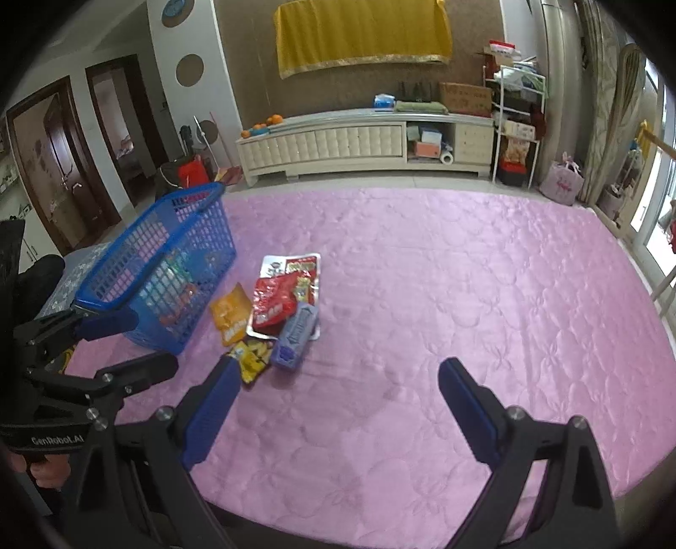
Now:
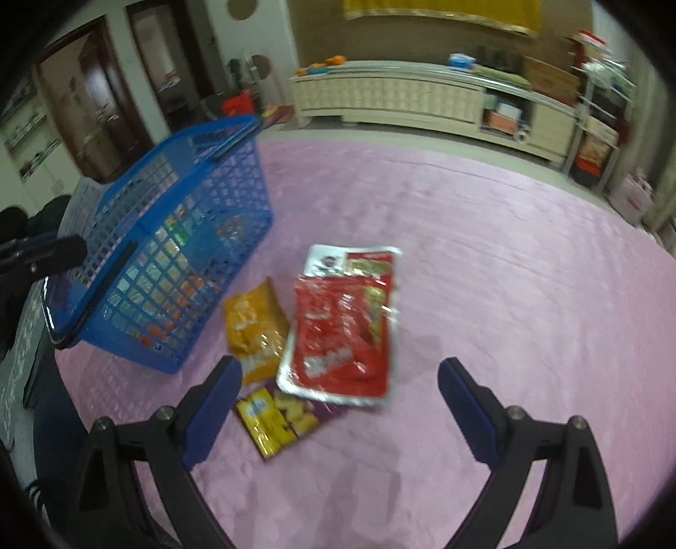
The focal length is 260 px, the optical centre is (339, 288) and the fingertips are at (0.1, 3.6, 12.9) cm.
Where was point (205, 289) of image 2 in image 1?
[196, 296]
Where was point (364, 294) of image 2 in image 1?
[297, 280]
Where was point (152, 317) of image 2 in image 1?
[162, 312]
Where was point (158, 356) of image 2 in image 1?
[168, 337]
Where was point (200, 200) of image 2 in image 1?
[185, 245]
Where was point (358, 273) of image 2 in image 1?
[293, 270]
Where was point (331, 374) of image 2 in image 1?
[281, 326]
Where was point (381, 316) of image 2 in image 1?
[308, 293]
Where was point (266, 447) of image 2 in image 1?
[247, 377]
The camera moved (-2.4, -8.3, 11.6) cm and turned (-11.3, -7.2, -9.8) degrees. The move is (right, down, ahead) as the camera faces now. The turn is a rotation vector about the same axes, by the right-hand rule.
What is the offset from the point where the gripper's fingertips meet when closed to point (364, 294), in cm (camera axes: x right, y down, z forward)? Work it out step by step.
Match in image 1: (297, 280)
Lens distortion: small
With the camera's turn undone = (297, 280) rotated by (11.3, 7.2, 9.8) degrees = (336, 224)
Parallax in y = 224 - 294 = -70 px
Pixels from centre = 224 - 288 = -64 px
Depth = (focal length * move down - pixels from centre * move ahead) / parallax = (260 * (-8.3) - (-64) * 11.6) / (-70) = (-2158 - (-742.4)) / (-70) = -1415.6 / (-70) = 20.2 cm
Right of the camera = (x - centre x) * depth / focal length = (364 - 339) * 20.2 / 260 = 1.9 cm
Down from the camera = (y - centre y) * depth / focal length = (294 - 288) * 20.2 / 260 = 0.5 cm
Offset = (right, down, depth) - fingertips = (1.9, 0.5, 20.2) - (0.1, 3.6, 12.9) = (1.8, -3.1, 7.3) cm
Between the fingers? no
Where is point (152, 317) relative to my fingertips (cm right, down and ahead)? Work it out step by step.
Match in image 1: (162, 312)
Lens distortion: too large to triangulate
Estimated depth: about 14.7 cm
Right of the camera: about -13.1 cm
Down from the camera: about 2.1 cm
Offset = (right, down, depth) - fingertips = (-13.1, 2.1, 14.7) - (0.1, 3.6, 12.9) = (-13.2, -1.5, 1.8) cm
Between the fingers? no
